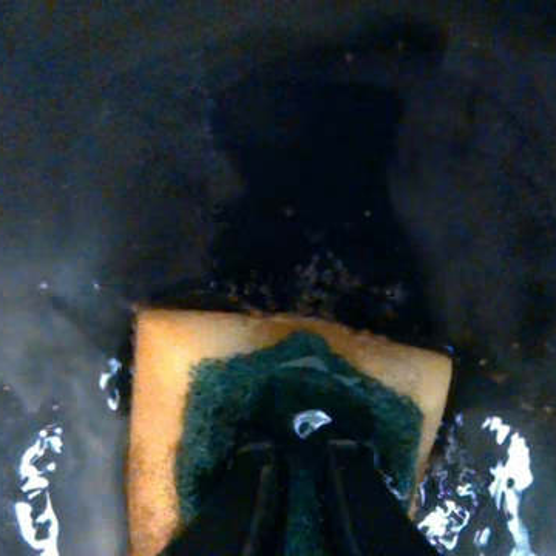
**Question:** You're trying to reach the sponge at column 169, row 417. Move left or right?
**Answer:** Left.

